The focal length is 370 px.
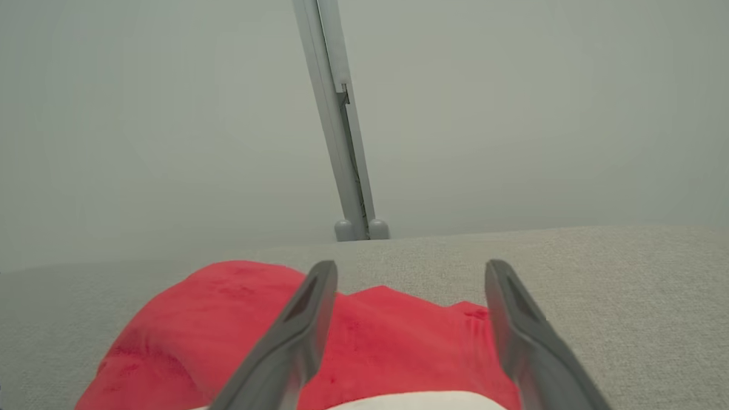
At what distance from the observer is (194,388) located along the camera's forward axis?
8.04 inches

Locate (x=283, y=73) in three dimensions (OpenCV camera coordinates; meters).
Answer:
(-0.139, -0.228, 0.676)

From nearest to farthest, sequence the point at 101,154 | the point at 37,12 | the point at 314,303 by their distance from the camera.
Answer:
1. the point at 314,303
2. the point at 37,12
3. the point at 101,154

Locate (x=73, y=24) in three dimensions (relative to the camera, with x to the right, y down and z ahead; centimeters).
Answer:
(-50.8, -31.5, 70.2)

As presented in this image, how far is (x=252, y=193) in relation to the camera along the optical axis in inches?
31.16

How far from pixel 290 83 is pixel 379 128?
173 millimetres

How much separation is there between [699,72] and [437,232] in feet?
1.67

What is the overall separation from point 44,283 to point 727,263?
2.492ft

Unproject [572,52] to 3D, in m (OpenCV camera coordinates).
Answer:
(0.326, -0.241, 0.559)

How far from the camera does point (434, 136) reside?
0.66 metres

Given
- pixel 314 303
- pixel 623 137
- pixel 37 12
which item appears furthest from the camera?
pixel 37 12

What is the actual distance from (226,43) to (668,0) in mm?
700

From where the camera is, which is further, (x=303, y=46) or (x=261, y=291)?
(x=303, y=46)

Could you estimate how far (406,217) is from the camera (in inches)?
29.31

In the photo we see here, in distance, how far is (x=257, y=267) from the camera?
0.839 ft

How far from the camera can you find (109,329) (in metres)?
0.34

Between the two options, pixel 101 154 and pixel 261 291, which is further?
pixel 101 154

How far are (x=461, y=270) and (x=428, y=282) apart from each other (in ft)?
0.12

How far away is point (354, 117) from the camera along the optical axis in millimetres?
679

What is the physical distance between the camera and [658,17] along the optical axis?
0.51 m

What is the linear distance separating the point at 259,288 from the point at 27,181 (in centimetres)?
93.5

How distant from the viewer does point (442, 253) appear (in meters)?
0.37

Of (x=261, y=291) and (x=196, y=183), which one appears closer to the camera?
(x=261, y=291)
